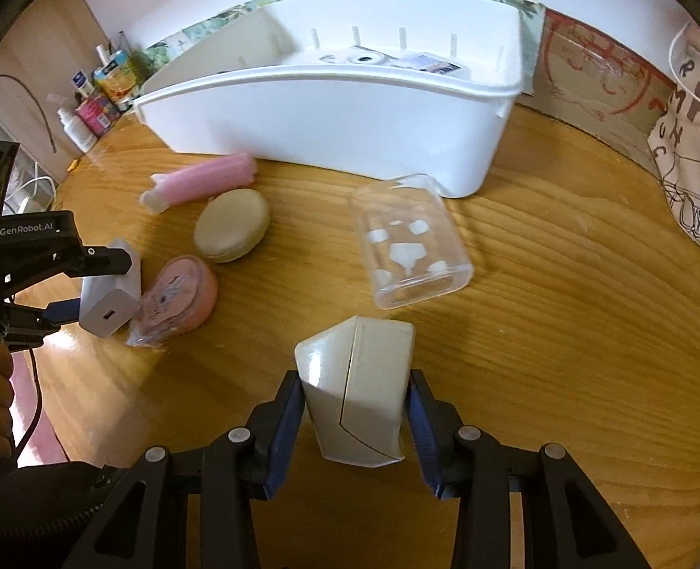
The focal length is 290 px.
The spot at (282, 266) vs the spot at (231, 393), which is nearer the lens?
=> the spot at (231, 393)
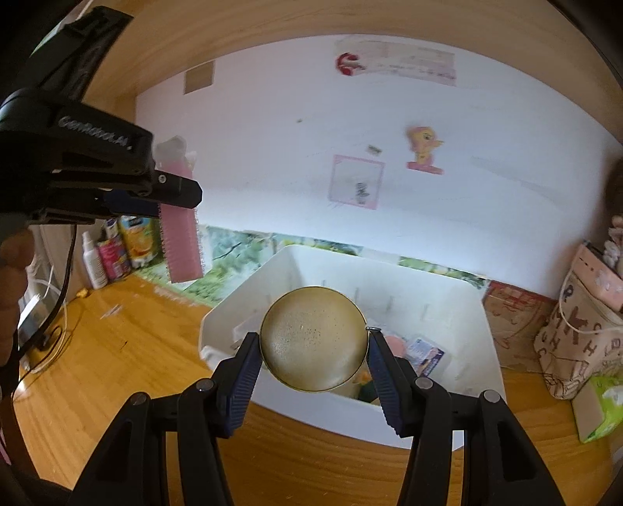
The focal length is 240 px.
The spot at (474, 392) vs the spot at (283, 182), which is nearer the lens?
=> the spot at (474, 392)
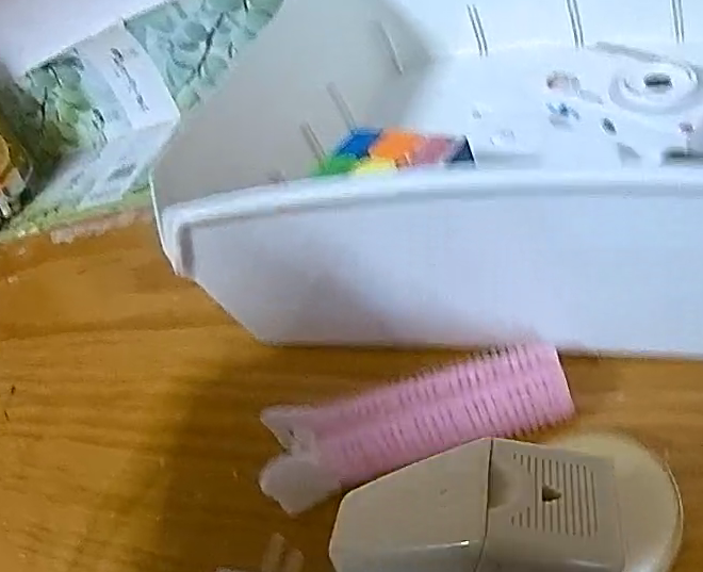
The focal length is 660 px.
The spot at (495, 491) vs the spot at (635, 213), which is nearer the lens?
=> the spot at (495, 491)
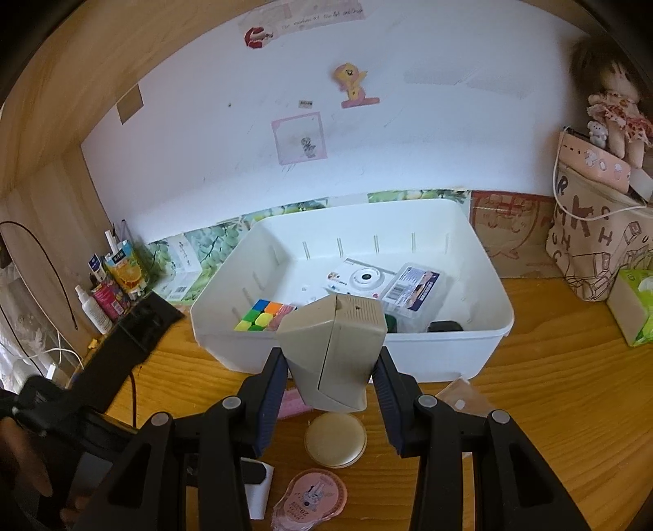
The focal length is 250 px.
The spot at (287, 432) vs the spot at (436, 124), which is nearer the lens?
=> the spot at (287, 432)
